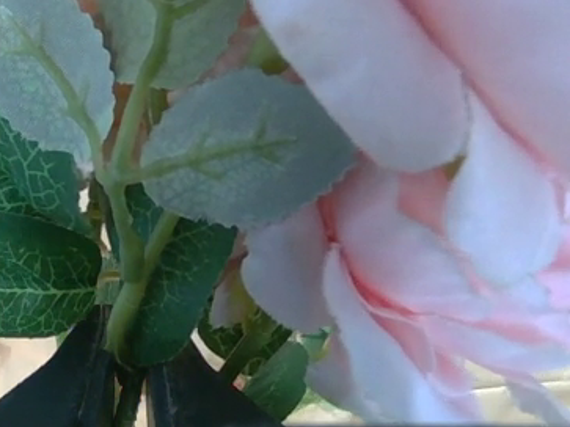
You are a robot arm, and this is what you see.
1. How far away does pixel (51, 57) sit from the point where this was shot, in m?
approximately 0.087 m
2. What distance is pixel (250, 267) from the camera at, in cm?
approximately 10.1 cm
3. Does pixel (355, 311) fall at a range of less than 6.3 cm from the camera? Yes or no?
no
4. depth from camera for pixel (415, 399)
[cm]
approximately 10.3 cm
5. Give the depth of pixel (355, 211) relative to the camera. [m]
approximately 0.096 m
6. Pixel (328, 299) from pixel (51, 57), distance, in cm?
approximately 5.1 cm
